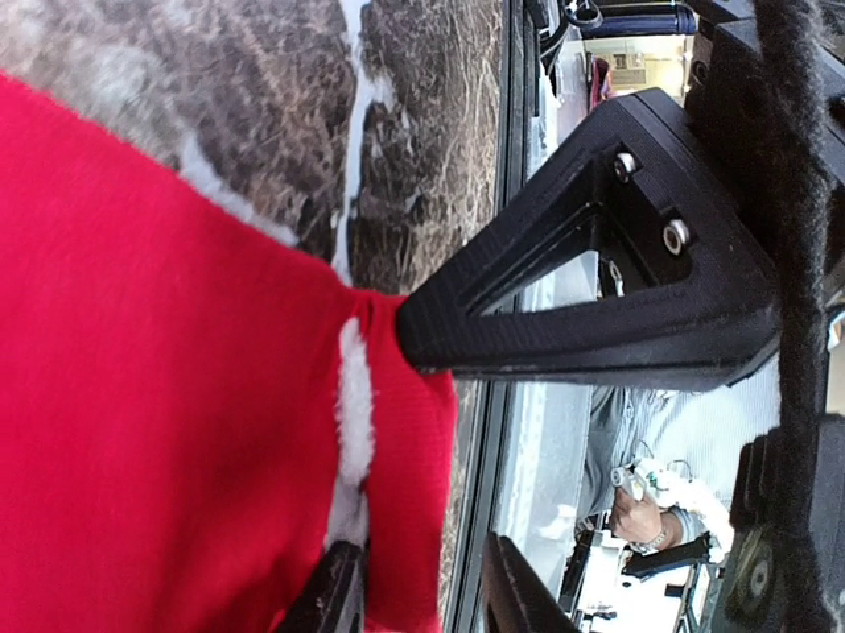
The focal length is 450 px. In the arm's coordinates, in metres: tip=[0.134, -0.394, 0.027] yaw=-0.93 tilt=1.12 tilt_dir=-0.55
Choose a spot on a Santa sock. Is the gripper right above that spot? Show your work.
Santa sock: pixel (203, 394)
Going straight down, the gripper lands at: (421, 554)
Gap right in the image ≈ -0.039 m
Gap up in the image ≈ 0.044 m
Image right, in the arm's axes = (cos(yaw), sin(yaw)) = (cos(-0.93), sin(-0.93)) = (0.598, -0.802)
Image up, in the arm's axes = (-sin(yaw), cos(yaw)) = (0.802, 0.598)
Move = gap right · image right + gap up · image up = -0.039 · (0.598, -0.802) + 0.044 · (0.802, 0.598) = (0.012, 0.058) m
Goal = tip + move = (0.134, -0.394) + (0.012, 0.058) = (0.146, -0.336) m
Distance to move = √(0.012² + 0.058²) = 0.059 m
Lined up (within 0.02 m)? 0.059 ≥ 0.02, so no
